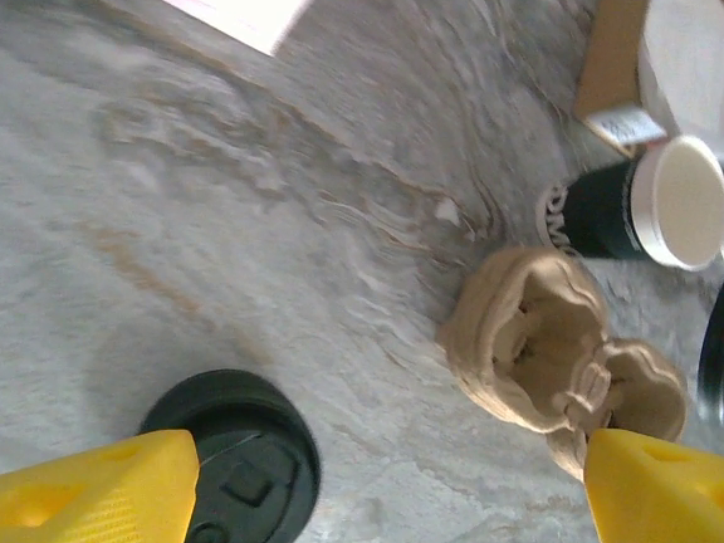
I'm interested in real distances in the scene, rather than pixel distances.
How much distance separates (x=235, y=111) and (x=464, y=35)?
0.189 meters

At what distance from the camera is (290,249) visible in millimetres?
303

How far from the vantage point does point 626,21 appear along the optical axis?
1.287ft

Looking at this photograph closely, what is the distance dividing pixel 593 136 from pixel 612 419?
24.5 cm

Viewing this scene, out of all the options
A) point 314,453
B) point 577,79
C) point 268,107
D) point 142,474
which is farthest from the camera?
point 577,79

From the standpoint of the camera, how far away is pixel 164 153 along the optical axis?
27.1 cm

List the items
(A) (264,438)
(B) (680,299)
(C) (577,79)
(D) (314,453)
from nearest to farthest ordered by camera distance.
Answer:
(A) (264,438), (D) (314,453), (C) (577,79), (B) (680,299)

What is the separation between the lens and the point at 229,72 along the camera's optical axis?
0.943 feet

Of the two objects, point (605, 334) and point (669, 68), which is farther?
point (669, 68)

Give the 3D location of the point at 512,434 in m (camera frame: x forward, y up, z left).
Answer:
(0.384, -0.129, -0.119)

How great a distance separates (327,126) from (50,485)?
0.897ft

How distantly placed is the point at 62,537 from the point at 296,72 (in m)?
0.291

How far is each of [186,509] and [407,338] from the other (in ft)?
0.842

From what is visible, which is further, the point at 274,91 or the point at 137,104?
the point at 274,91

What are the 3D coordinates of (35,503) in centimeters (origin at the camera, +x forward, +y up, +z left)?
(7.3, -3.4, 4.8)

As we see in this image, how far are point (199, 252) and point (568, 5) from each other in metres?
0.378

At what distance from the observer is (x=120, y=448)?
8.5 cm

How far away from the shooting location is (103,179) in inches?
10.15

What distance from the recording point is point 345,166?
0.321m

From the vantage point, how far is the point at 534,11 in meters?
0.401

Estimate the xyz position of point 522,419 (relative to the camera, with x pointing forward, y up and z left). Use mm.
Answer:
(294, -89, -97)

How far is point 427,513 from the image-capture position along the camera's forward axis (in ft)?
1.138
